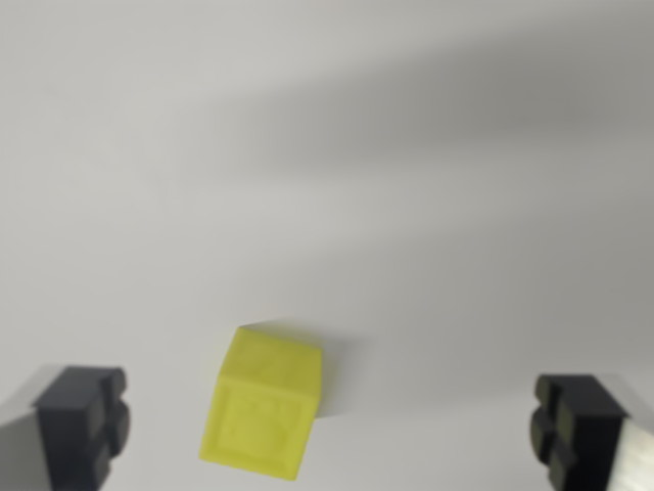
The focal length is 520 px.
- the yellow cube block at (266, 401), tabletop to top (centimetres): 5.4
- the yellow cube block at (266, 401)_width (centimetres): 5.4
